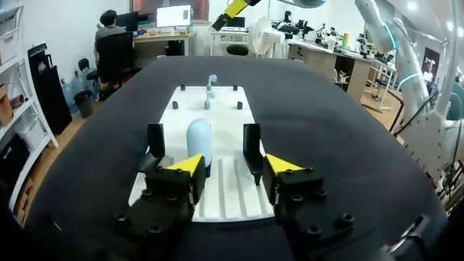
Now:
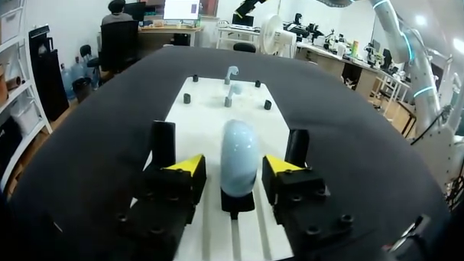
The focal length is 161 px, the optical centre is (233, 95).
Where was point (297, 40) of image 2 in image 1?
[287, 37]
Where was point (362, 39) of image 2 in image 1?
[355, 30]
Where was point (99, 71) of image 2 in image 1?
[99, 83]
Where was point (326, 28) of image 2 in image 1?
[316, 23]
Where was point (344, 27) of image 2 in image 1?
[335, 19]
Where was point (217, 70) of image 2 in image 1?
[202, 78]
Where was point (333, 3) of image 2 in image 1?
[306, 5]
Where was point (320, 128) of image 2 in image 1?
[287, 122]
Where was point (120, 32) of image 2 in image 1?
[115, 45]
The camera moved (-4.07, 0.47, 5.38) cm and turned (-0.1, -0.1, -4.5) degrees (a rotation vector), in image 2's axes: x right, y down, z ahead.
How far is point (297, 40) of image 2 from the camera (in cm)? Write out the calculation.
Same point in image 1: (287, 37)
Lens distortion: too large to triangulate
Estimated depth ≈ 167.6 cm
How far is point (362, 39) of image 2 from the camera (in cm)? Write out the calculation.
Same point in image 1: (355, 30)
Lens distortion: too large to triangulate
Estimated depth ≈ 236.4 cm
